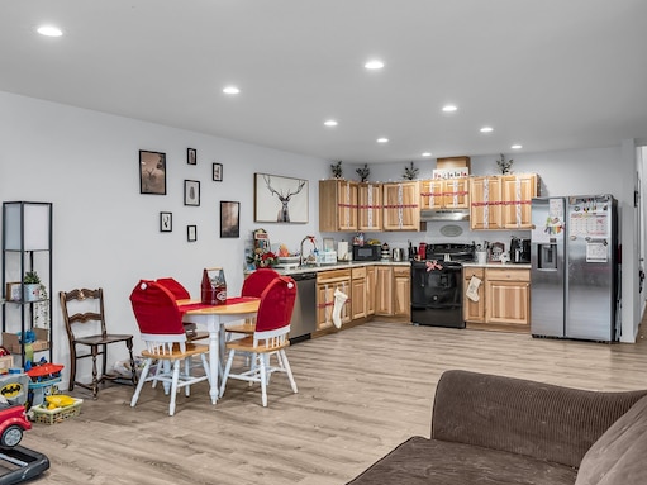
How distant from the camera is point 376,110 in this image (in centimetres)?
537

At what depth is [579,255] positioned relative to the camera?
23.7 feet

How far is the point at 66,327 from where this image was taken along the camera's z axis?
497 cm

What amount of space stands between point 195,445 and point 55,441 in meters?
0.97

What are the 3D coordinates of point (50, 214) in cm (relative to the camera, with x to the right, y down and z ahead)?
(-225, -23, 469)

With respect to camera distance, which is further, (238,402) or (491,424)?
(238,402)

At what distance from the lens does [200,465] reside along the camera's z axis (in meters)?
3.42

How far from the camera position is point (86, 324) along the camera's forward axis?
5.26 metres

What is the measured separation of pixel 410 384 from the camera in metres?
5.20

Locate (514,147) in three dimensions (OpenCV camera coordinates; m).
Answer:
(2.60, -1.29, 7.72)

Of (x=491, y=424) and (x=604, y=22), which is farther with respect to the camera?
(x=604, y=22)

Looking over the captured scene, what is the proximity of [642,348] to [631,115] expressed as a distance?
2.89 metres

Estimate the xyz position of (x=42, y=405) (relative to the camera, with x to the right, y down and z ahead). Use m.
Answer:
(-2.12, 1.23, 4.28)

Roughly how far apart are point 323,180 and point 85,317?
452cm

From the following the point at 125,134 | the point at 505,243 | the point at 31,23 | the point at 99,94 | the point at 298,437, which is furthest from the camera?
the point at 505,243

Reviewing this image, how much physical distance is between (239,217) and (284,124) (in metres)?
1.51

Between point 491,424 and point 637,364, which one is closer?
point 491,424

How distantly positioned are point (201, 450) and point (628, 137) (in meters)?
6.26

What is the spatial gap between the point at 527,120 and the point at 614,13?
292cm

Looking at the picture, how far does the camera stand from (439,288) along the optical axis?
8314mm

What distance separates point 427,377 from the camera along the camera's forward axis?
5420mm

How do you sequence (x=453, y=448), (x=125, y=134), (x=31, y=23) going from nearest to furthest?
1. (x=453, y=448)
2. (x=31, y=23)
3. (x=125, y=134)

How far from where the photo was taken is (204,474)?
10.8ft
